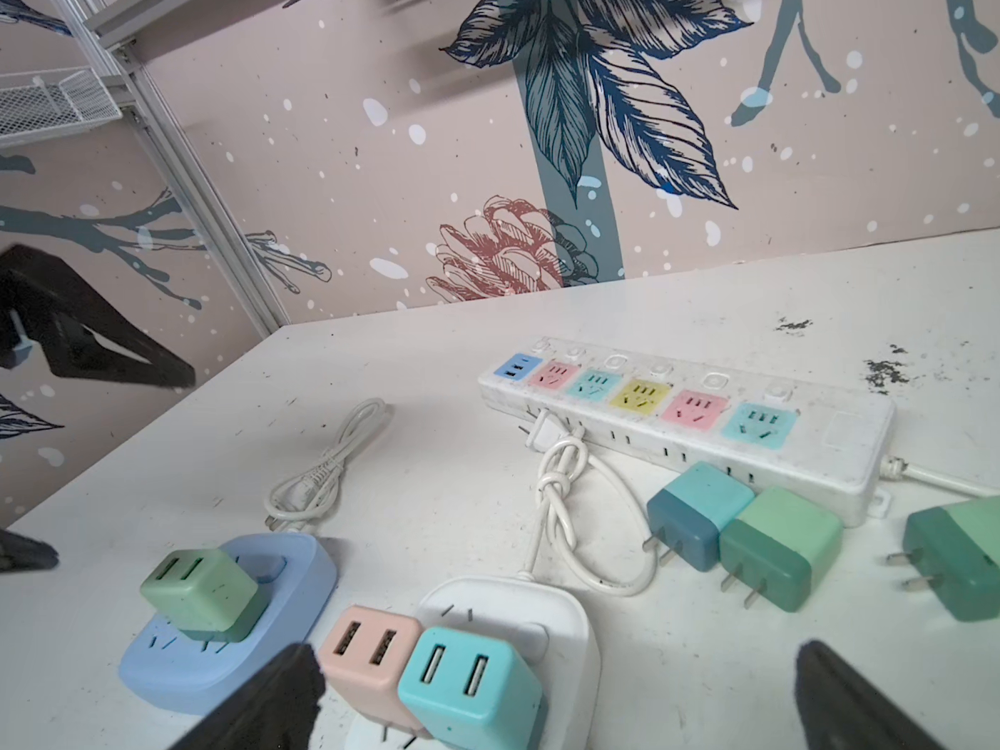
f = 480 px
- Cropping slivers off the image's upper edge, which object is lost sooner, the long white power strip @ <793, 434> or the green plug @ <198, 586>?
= the long white power strip
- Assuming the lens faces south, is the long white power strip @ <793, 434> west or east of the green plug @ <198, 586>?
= west
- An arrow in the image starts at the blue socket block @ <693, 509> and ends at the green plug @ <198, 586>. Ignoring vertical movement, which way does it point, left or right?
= left
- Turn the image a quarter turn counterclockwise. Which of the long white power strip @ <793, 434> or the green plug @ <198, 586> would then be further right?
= the green plug
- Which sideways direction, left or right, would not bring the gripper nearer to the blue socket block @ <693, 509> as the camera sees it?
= left
